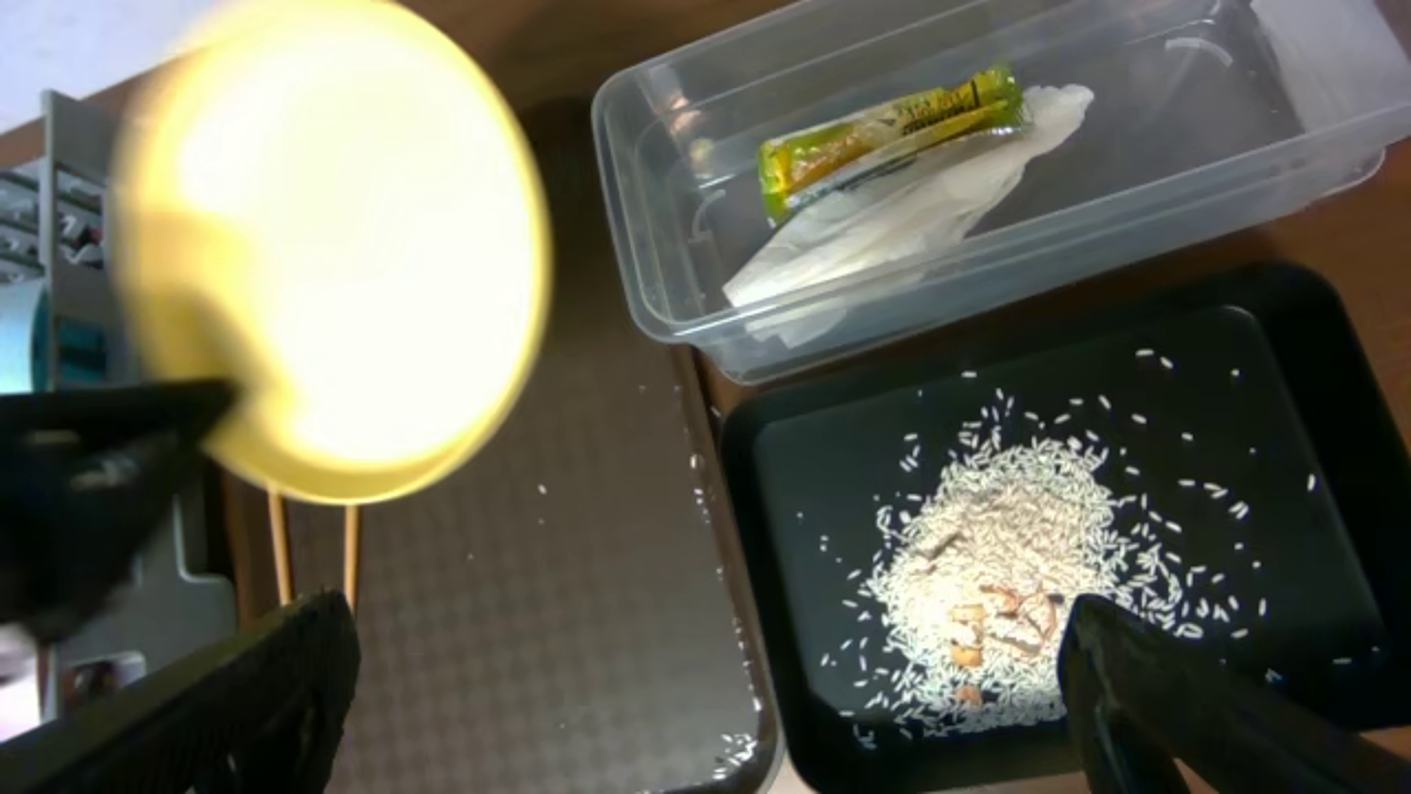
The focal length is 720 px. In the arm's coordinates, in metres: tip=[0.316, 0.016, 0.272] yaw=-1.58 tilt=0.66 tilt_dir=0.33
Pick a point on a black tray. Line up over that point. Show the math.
Black tray: at (1286, 422)
Going straight down, the gripper lands at: (839, 564)
Gap right in the image ≈ 0.202 m
Gap up in the image ≈ 0.066 m
Image right, in the arm's axes = (cos(yaw), sin(yaw)) = (cos(-1.58), sin(-1.58)) = (-0.009, -1.000)
Image up, in the arm's axes = (-sin(yaw), cos(yaw)) = (1.000, -0.009)
Move = gap right × image right + gap up × image up = 0.202 × (-0.009, -1.000) + 0.066 × (1.000, -0.009) = (0.064, -0.203) m
Target = tip + move = (0.316, 0.016) + (0.064, -0.203) = (0.380, -0.187) m
Distance to move = √(0.064² + (-0.203)²) = 0.213 m
Lined up to begin with (within 0.02 m)? 0.213 ≥ 0.02, so no
